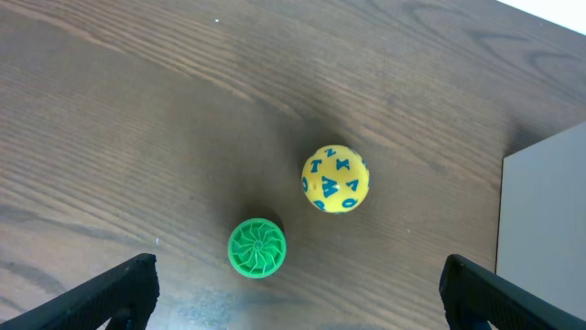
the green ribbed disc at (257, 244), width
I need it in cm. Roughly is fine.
About 5 cm.
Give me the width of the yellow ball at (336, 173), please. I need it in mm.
About 60 mm.
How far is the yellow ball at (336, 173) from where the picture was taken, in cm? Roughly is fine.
About 26 cm.
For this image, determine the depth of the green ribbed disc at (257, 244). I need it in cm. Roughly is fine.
About 26 cm.
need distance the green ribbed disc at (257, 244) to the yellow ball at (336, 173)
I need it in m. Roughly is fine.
About 0.09 m.
